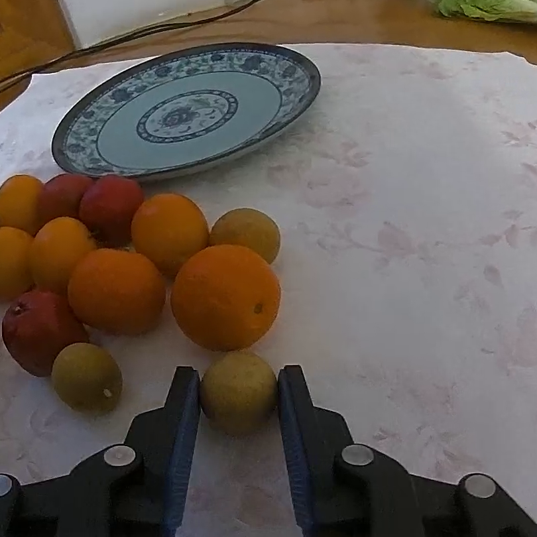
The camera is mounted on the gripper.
Compared with panning left, does panning the camera right carry less or more chance of the blue-and-white patterned plate seen at x=179, y=114 blocking the middle of the view?
A: less
B: more
A: less
Would you need to subtract from the blue-and-white patterned plate seen at x=179, y=114's x-coordinate to reach the centre's x?
A: no
B: yes
A: no
